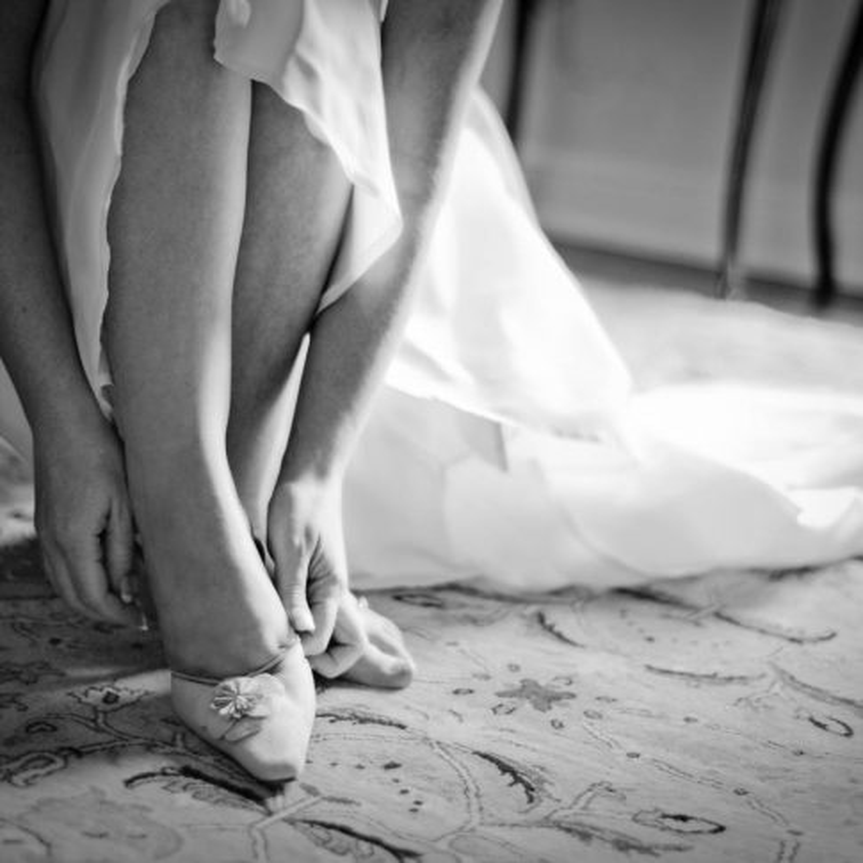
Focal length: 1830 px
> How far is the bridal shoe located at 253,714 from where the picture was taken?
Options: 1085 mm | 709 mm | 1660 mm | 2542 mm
1085 mm
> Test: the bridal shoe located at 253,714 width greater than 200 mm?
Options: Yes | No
No
